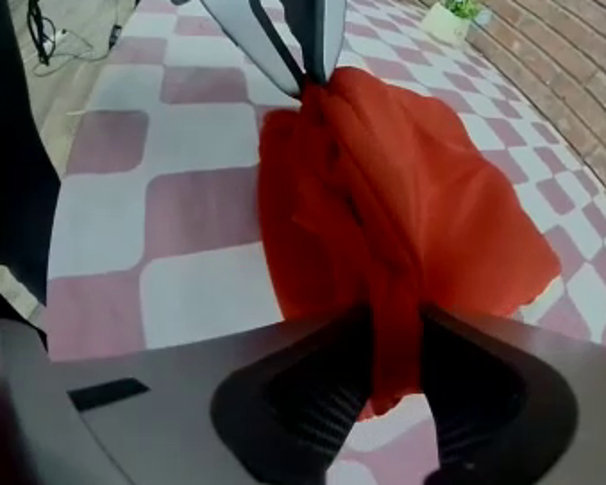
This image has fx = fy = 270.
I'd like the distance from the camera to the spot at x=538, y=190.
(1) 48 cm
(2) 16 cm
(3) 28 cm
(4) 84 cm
3
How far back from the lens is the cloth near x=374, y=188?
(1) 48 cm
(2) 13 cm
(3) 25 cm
2
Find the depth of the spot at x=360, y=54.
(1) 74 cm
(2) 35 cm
2
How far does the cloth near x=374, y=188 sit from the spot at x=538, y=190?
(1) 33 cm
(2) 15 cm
1
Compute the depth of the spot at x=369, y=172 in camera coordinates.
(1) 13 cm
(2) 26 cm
1
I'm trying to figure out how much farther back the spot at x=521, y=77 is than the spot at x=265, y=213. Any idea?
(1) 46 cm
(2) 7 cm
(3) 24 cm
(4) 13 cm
3
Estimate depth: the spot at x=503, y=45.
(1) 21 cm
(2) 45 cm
2
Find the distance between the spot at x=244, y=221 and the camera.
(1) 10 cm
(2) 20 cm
2
